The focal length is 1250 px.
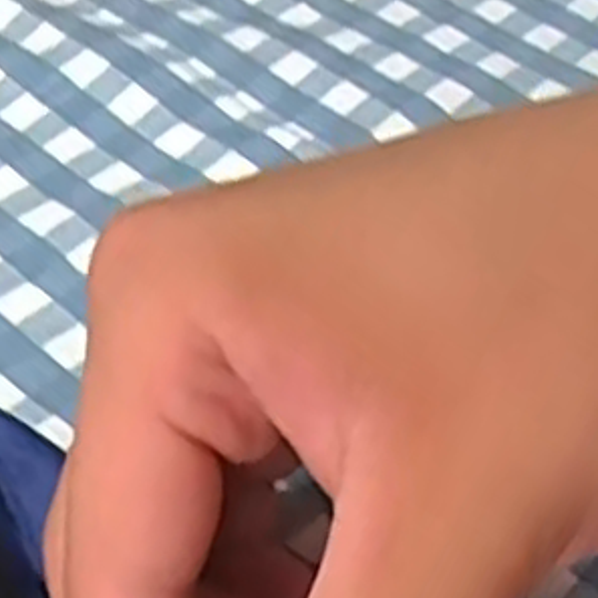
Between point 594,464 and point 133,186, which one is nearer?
point 594,464

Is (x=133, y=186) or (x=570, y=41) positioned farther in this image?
(x=570, y=41)

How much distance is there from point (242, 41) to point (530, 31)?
0.267 feet

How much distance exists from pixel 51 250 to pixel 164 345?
0.430ft

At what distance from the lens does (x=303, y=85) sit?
0.333m

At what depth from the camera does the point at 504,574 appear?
0.525ft

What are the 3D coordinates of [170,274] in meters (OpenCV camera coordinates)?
(-0.017, -0.003, 0.174)

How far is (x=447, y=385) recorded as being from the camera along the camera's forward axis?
0.529 ft

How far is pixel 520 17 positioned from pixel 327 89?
6.5cm

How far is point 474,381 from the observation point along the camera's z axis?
161 mm

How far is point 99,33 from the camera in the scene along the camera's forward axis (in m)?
0.341

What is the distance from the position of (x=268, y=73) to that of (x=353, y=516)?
19.5cm

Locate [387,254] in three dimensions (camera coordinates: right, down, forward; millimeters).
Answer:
(12, -6, 166)

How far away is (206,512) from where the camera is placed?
18.1 centimetres

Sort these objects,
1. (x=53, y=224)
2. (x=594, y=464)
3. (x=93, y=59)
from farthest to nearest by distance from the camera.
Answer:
(x=93, y=59) > (x=53, y=224) > (x=594, y=464)

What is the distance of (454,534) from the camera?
0.523 feet

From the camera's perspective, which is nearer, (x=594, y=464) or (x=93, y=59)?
(x=594, y=464)

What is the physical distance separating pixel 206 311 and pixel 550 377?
0.154 ft

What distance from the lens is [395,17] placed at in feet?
1.160

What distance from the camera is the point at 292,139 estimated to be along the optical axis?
0.319 meters

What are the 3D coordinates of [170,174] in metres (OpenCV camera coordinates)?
(-0.032, -0.031, 0.314)

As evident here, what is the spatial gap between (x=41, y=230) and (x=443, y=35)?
125 mm

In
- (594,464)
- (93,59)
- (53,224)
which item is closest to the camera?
(594,464)
